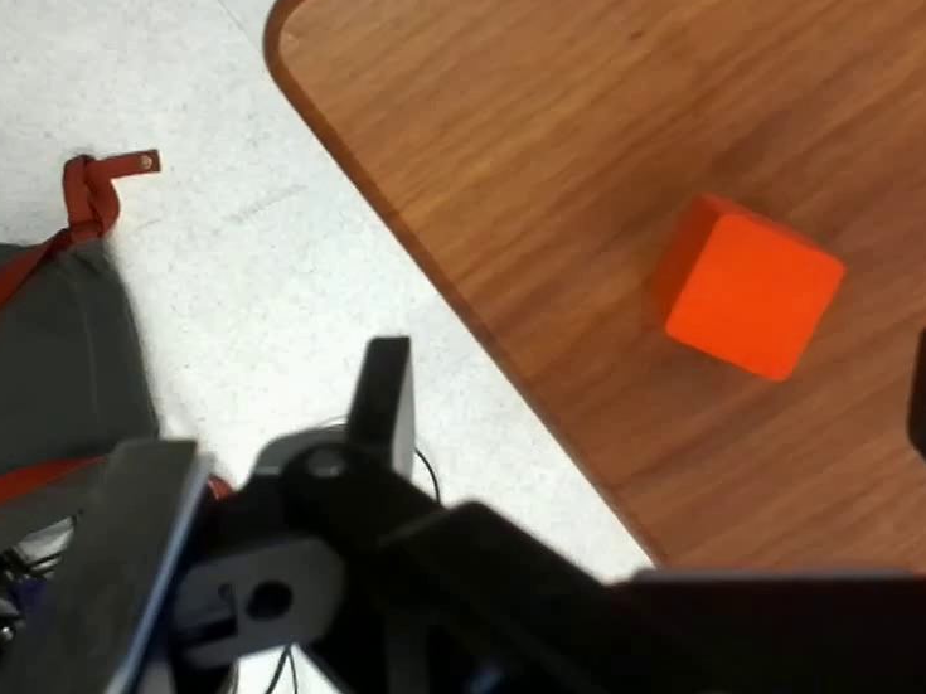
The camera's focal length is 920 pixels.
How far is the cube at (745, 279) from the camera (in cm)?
19.3
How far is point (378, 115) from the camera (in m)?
0.219
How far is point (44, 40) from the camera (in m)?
0.945
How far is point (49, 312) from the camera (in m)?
0.916
